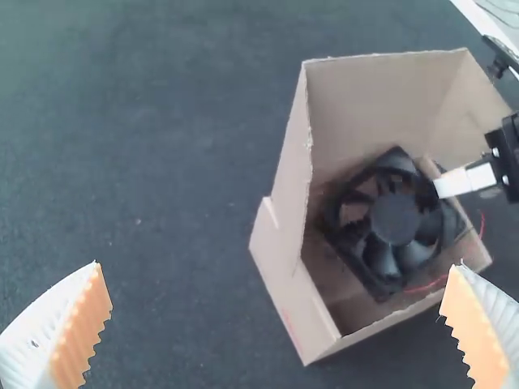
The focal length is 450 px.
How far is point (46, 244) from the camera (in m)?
0.376
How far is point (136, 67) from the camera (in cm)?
52.1
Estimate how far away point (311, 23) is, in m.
0.651
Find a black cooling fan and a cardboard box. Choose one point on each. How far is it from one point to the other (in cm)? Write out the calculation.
Black cooling fan: pixel (406, 226), depth ≈ 35.0 cm
Cardboard box: pixel (346, 131), depth ≈ 34.3 cm
Gap across the image ≈ 9.0 cm
Depth gap = 35.0 - 34.3 = 0.7 cm
Distance = sqrt(gap across the image^2 + depth gap^2) = sqrt(9.0^2 + 0.7^2) = 9.0 cm
